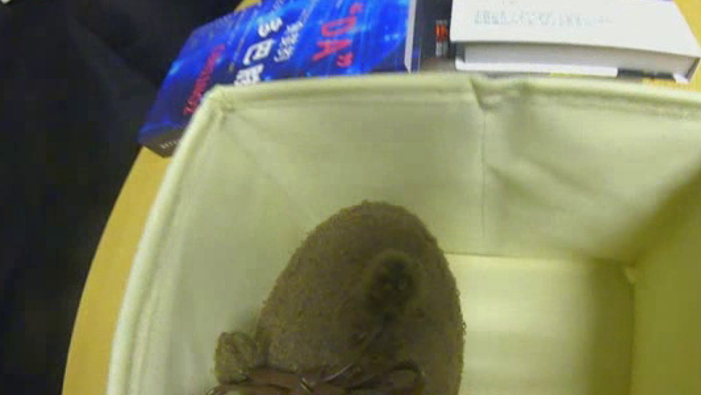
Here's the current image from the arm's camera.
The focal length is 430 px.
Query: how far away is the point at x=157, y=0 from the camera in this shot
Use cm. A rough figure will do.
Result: Measured from the camera, the point at x=157, y=0 is 66 cm away.
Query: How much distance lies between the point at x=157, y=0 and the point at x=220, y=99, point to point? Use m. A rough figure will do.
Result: As the crow flies, the point at x=157, y=0 to the point at x=220, y=99 is 0.71 m.
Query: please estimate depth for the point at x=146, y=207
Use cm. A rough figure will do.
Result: The point at x=146, y=207 is at a depth of 39 cm.
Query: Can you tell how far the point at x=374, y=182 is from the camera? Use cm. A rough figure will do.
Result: The point at x=374, y=182 lies at roughly 19 cm from the camera.
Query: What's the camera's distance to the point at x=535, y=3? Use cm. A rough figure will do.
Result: The depth of the point at x=535, y=3 is 23 cm.
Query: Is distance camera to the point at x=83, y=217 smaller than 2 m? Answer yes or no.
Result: yes
